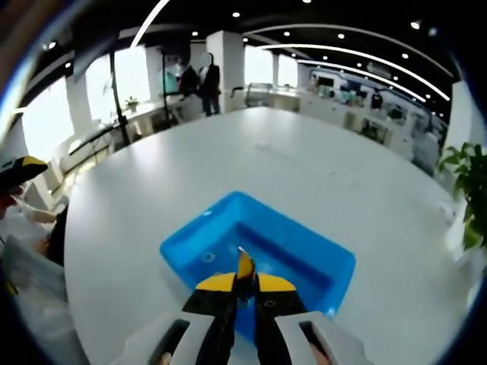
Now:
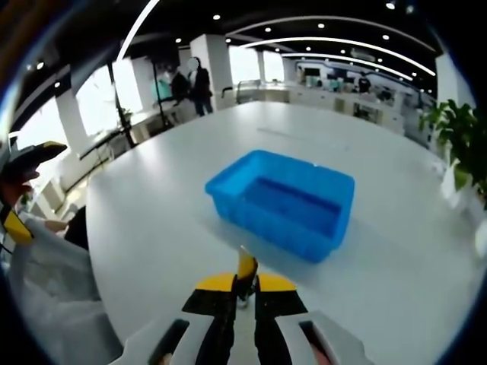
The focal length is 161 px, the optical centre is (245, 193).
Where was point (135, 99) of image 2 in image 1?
[144, 87]
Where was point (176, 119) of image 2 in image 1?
[181, 115]
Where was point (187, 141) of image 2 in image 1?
[176, 149]
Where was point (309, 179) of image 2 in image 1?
[300, 242]
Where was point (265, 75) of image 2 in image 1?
[278, 79]
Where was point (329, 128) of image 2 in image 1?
[337, 151]
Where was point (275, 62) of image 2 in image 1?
[289, 67]
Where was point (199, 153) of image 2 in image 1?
[183, 169]
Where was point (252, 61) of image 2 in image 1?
[266, 64]
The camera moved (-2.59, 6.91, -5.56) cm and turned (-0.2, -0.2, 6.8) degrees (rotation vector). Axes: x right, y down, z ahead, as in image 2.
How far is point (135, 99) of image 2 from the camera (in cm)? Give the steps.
Match in image 1: (144, 87)
Lens distortion: too large to triangulate
Depth by eye ≈ 243.5 cm
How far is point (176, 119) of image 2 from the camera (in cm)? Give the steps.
Match in image 1: (181, 115)
Lens distortion: too large to triangulate
Depth by eye ≈ 193.3 cm
